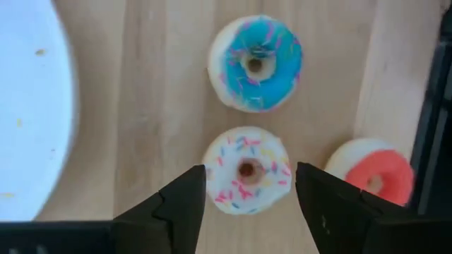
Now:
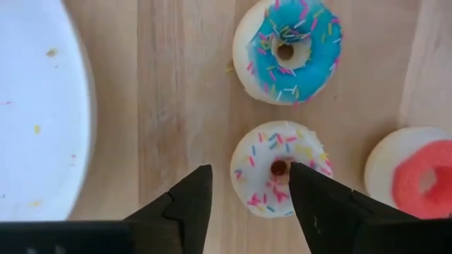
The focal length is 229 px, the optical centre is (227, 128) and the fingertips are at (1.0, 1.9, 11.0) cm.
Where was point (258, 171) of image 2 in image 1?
[226, 171]
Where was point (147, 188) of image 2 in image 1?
[123, 184]
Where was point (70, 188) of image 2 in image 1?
[47, 180]
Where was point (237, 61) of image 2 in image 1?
[211, 71]
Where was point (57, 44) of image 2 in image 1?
[46, 44]
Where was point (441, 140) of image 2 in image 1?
[387, 149]
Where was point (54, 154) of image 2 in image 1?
[34, 147]
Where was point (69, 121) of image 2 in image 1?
[52, 116]
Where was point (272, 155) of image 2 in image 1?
[238, 156]
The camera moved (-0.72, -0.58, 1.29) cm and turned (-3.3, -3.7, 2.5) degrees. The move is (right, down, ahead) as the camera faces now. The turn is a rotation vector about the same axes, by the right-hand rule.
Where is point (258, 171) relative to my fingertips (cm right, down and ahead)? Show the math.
Same point in image 1: (226, 171)
Lens distortion: small
Corrected for the turn = (226, 171) rotated by (3.3, 3.7, -2.5) degrees = (242, 157)
Disparity in x = 242 - 258 = -16 px
Pixels from centre = 242 - 227 = 15 px
Depth = (focal length * move right - pixels from centre * move ahead) / disparity = (229 * (-0.72) - 15 * 1.29) / (-16) = (-164.88 - 19.35) / (-16) = -184.23 / (-16) = 11.5 cm
Right of the camera = (x - centre x) * depth / focal length = (258 - 227) * 11.5 / 229 = 1.6 cm
Down from the camera = (y - centre y) * depth / focal length = (171 - 128) * 11.5 / 229 = 2.2 cm
Offset = (right, down, depth) - fingertips = (1.6, 2.2, 11.5) - (1.0, 1.9, 11.0) = (0.6, 0.3, 0.5) cm
Between the fingers? yes
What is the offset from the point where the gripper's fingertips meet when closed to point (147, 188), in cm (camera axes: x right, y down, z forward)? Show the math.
Same point in image 1: (123, 184)
Lens distortion: small
Corrected for the turn = (123, 184) rotated by (3.3, 3.7, -2.5) degrees = (144, 173)
Disparity in y = 173 - 188 = -15 px
Pixels from centre = 173 - 128 = 45 px
Depth = (focal length * move down - pixels from centre * move ahead) / disparity = (229 * (-0.58) - 45 * 1.29) / (-15) = (-132.82 - 58.05) / (-15) = -190.87 / (-15) = 12.7 cm
Right of the camera = (x - centre x) * depth / focal length = (147 - 227) * 12.7 / 229 = -4.4 cm
Down from the camera = (y - centre y) * depth / focal length = (188 - 128) * 12.7 / 229 = 3.3 cm
Offset = (right, down, depth) - fingertips = (-4.4, 3.3, 12.7) - (1.0, 1.9, 11.0) = (-5.4, 1.4, 1.7) cm
Between the fingers? no
